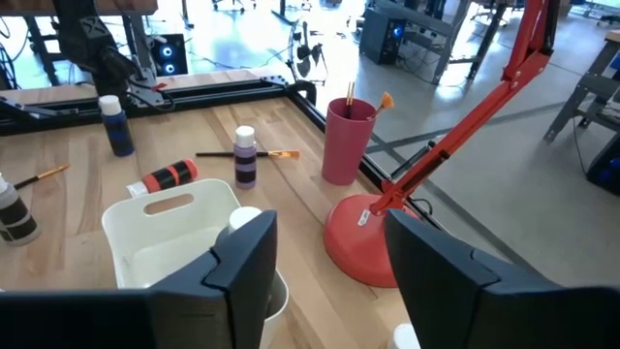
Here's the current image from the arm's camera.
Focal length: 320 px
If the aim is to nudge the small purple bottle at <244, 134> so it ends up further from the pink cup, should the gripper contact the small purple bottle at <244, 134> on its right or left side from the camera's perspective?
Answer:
Right.
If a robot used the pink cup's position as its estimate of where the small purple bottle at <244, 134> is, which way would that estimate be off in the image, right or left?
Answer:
Right.
